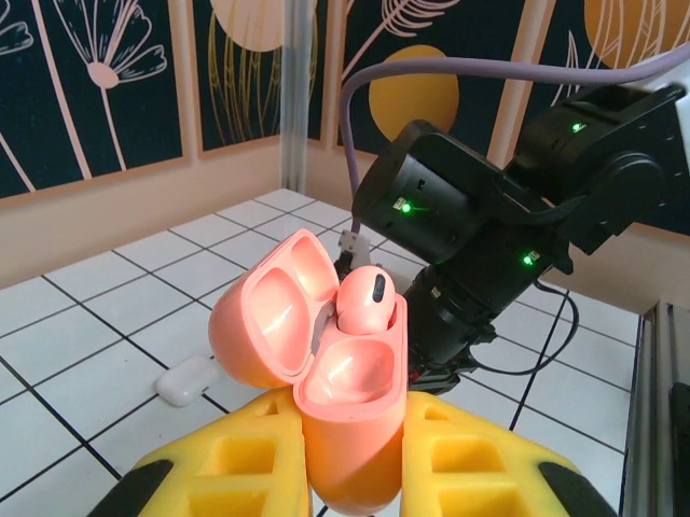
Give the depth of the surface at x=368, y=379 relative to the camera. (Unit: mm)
84 millimeters
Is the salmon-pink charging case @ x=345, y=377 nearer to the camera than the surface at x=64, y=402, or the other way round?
the salmon-pink charging case @ x=345, y=377
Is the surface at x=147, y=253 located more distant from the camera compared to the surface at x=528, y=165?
yes
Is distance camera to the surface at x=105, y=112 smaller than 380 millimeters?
no
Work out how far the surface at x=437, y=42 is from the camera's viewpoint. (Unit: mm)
709 millimeters
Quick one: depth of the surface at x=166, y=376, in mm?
423 millimeters
